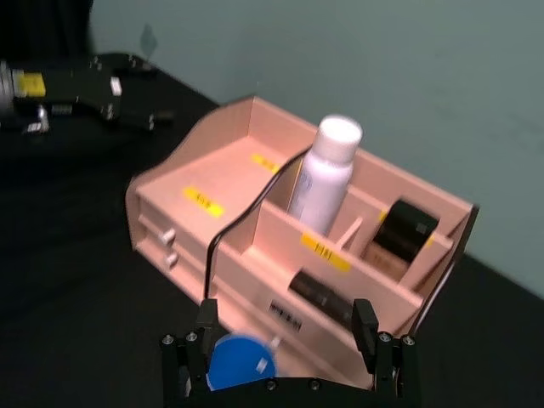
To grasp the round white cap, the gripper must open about 3.3 centimetres.
